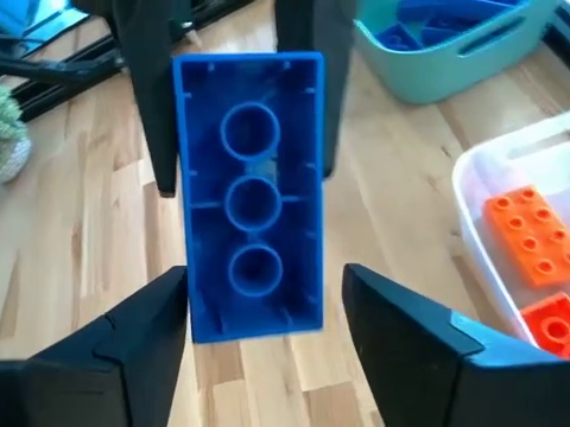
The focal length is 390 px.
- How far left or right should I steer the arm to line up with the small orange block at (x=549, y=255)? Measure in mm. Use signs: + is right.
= 190
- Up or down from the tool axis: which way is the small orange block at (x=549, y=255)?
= down
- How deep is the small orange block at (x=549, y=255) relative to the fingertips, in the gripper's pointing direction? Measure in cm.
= 12.3
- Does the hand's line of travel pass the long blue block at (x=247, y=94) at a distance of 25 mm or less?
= No
